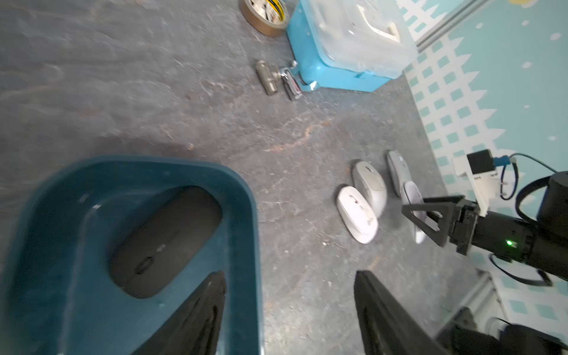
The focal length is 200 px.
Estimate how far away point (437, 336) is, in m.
0.398
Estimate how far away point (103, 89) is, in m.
0.229
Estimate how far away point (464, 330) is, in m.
0.410
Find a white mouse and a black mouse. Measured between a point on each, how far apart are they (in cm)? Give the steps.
White mouse: at (356, 211), depth: about 34.5 cm
Black mouse: at (162, 244), depth: about 19.4 cm
Offset in the image plane: about 24.1 cm
Depth offset = 34.5 - 19.4 = 15.1 cm
Total distance = sqrt(offset in the image plane^2 + depth offset^2) = sqrt(24.1^2 + 15.1^2) = 28.4 cm
